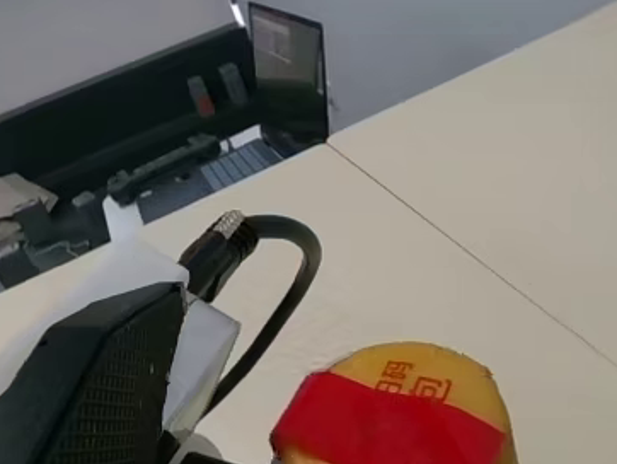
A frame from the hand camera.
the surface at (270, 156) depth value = 97.2 centimeters.
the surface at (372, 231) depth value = 51.3 centimeters.
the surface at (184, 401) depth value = 10.1 centimeters.
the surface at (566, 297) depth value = 37.5 centimeters.
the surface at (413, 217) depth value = 50.7 centimeters.
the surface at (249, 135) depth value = 106.0 centimeters.
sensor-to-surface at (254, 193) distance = 64.0 centimeters.
